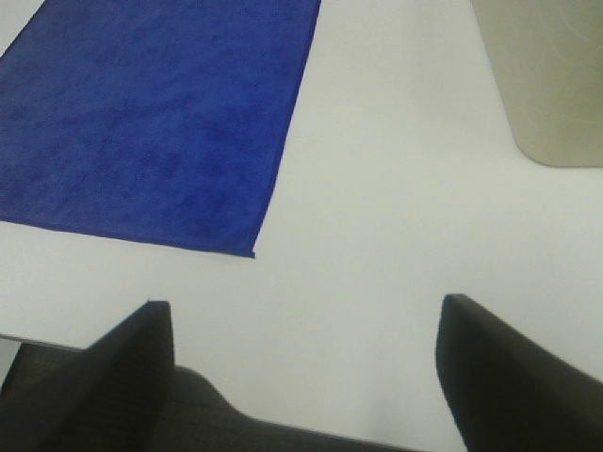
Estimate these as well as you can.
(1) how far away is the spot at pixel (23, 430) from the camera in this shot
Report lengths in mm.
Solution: Roughly 66 mm.
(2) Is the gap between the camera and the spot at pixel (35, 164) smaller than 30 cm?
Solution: No.
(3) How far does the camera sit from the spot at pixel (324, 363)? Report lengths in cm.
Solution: Roughly 33.7 cm.
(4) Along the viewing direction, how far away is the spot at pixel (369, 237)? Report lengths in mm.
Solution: Roughly 387 mm.
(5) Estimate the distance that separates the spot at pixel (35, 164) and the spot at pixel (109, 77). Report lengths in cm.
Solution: Roughly 12.1 cm.
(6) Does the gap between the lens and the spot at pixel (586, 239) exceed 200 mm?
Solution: Yes.
